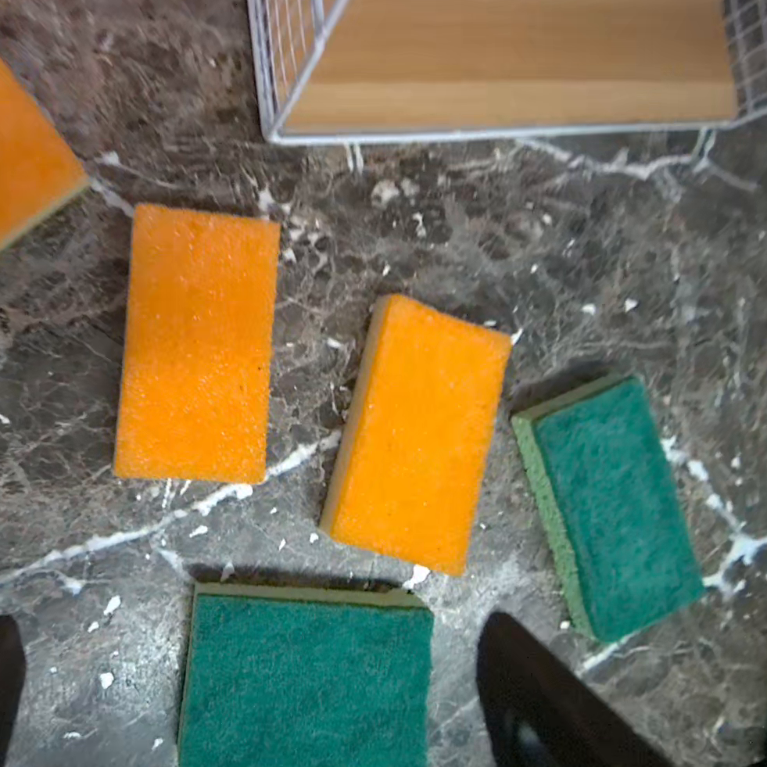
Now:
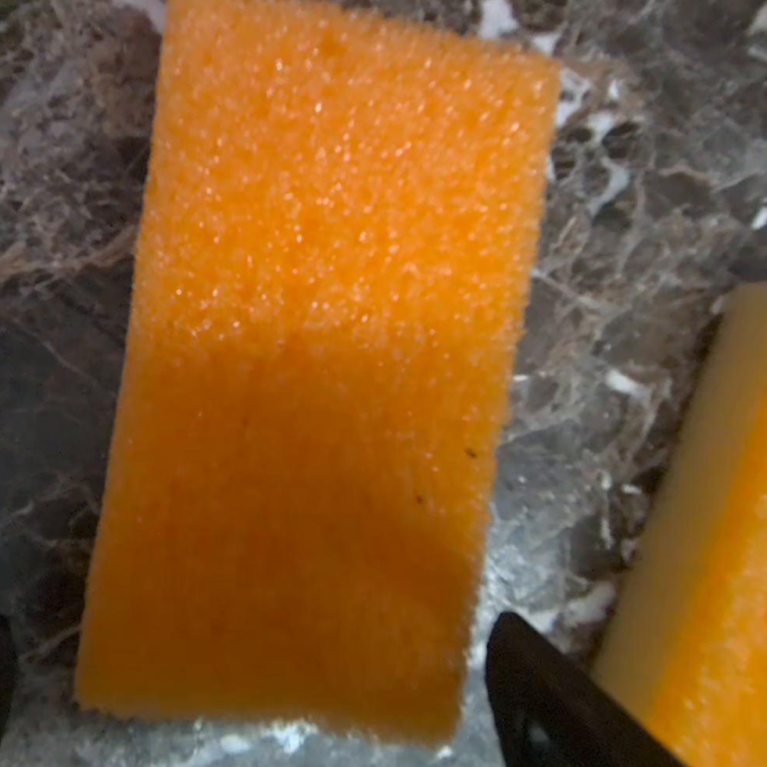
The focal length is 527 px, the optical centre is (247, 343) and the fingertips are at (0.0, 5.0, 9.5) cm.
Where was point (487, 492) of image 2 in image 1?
[267, 383]
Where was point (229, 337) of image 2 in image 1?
[163, 333]
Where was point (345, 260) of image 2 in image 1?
[205, 300]
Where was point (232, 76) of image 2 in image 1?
[158, 238]
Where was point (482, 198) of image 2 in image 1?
[253, 274]
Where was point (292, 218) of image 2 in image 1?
[184, 287]
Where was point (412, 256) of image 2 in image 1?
[230, 297]
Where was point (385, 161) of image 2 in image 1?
[217, 264]
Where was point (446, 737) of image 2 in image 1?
[259, 480]
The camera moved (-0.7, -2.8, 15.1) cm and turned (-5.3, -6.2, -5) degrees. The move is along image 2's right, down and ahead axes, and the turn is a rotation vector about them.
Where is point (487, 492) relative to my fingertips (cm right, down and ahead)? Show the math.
In image 1: (267, 383)
Lens distortion: small
Corrected for the turn = (267, 383) rotated by (5.3, 6.2, 5) degrees = (323, 338)
Shift in x = 323 - 487 = -164 px
Pixels from centre = 323 - 247 = 76 px
Depth = (focal length · move right - pixels from centre · move ahead) / shift = (527 · (-0.7) - 76 · 15.1) / (-164) = (-368.9 - 1147.6) / (-164) = -1516.5 / (-164) = 9.2 cm
Right of the camera = (x - centre x) · depth / focal length = (487 - 247) · 9.2 / 527 = 4.2 cm
Down from the camera = (y - centre y) · depth / focal length = (492 - 343) · 9.2 / 527 = 2.6 cm
From the fingertips = (right, down, depth) - fingertips = (4.2, 2.6, 9.2) - (0.0, 5.0, 9.5) = (4.2, -2.4, -0.3) cm
Between the fingers? no
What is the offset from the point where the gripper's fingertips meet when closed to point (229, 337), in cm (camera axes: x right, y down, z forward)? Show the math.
In image 1: (163, 333)
Lens distortion: small
Corrected for the turn = (163, 333) rotated by (5.3, 6.2, 5) degrees = (224, 280)
Shift in y = 280 - 337 = -57 px
Pixels from centre = 280 - 343 = -63 px
Depth = (focal length · move down - pixels from centre · move ahead) / shift = (527 · (-2.8) - (-63) · 15.1) / (-57) = (-1475.6 - (-951.3)) / (-57) = -524.3 / (-57) = 9.2 cm
Right of the camera = (x - centre x) · depth / focal length = (229 - 247) · 9.2 / 527 = -0.3 cm
Down from the camera = (y - centre y) · depth / focal length = (337 - 343) · 9.2 / 527 = -0.1 cm
From the fingertips = (right, down, depth) - fingertips = (-0.3, -0.1, 9.2) - (0.0, 5.0, 9.5) = (-0.3, -5.1, -0.3) cm
Between the fingers? no
